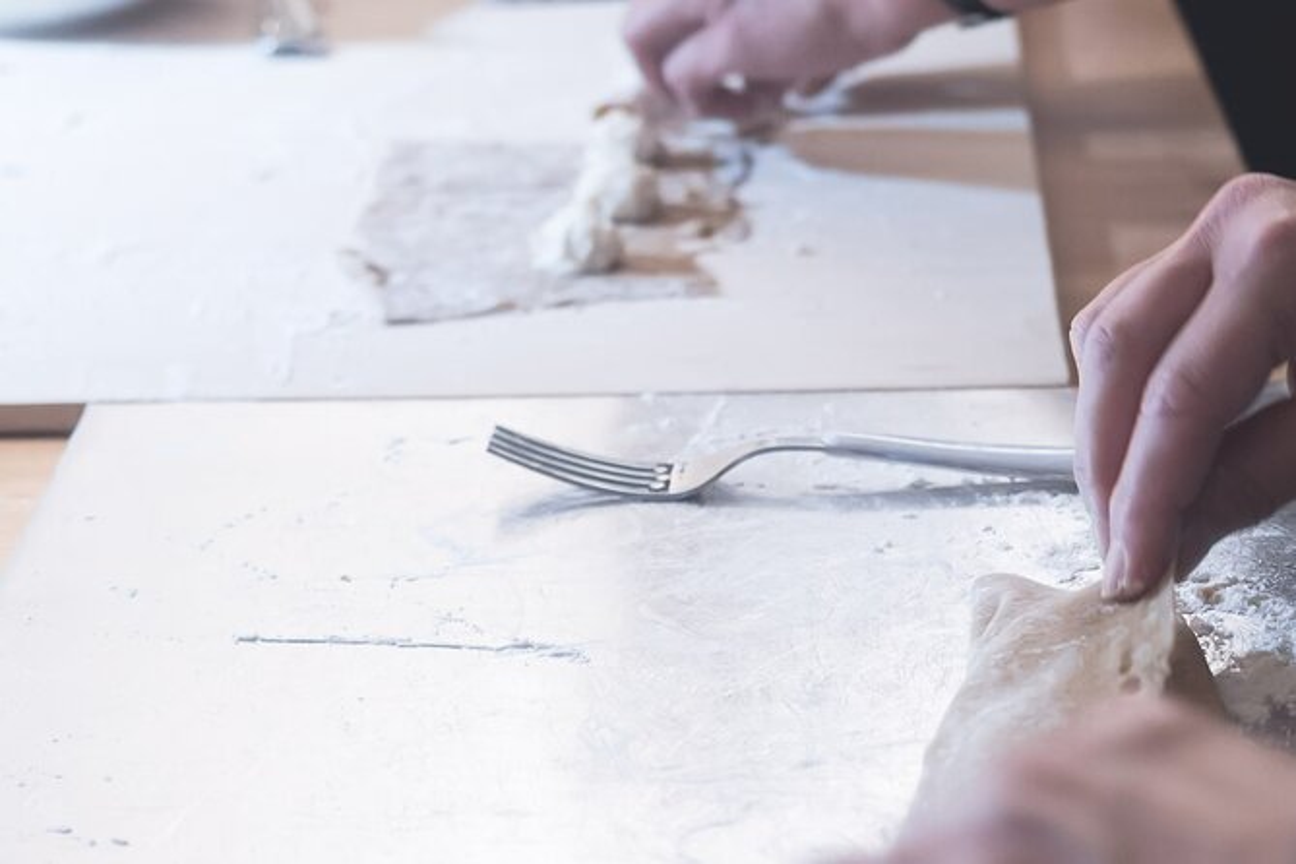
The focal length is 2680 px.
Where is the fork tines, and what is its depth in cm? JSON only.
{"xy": [580, 465], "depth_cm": 76.4}
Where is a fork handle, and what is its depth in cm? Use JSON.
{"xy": [957, 456], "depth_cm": 75.7}
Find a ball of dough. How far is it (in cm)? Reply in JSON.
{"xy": [576, 243], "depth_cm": 88.5}
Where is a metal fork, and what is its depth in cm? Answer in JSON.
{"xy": [737, 456], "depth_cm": 76.5}
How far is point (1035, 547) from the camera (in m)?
0.730
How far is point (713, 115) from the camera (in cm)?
100.2
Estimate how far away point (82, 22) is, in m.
1.122
